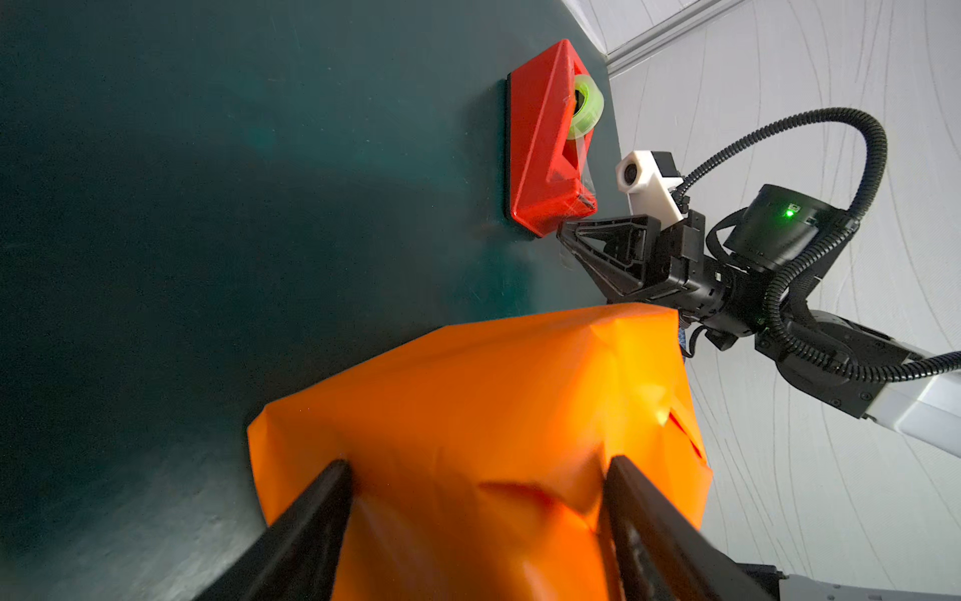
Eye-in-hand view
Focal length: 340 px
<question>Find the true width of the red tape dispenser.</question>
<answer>Approximately 7.6 cm.</answer>
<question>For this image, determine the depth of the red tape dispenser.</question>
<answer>Approximately 29.7 cm.</answer>
